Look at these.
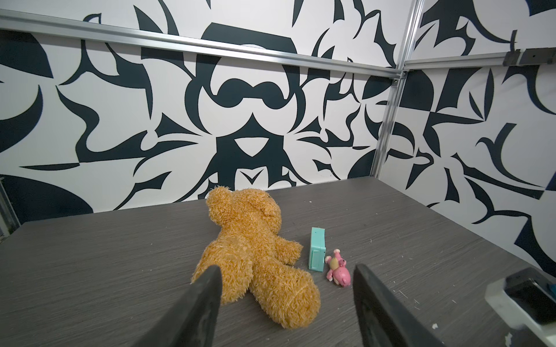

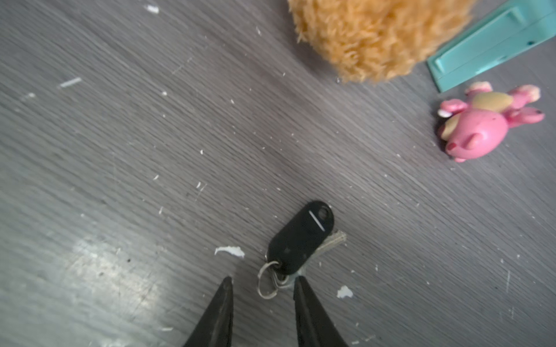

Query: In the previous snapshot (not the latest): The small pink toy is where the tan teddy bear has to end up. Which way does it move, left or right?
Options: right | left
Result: right
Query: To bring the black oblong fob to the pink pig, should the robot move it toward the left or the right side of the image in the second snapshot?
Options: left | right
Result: right
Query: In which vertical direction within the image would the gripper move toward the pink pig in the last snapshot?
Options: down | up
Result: up
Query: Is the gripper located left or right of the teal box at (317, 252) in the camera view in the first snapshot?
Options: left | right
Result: left
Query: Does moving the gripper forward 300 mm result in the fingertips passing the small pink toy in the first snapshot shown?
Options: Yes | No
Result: Yes
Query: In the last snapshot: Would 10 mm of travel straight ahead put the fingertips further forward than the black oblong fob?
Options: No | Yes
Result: No
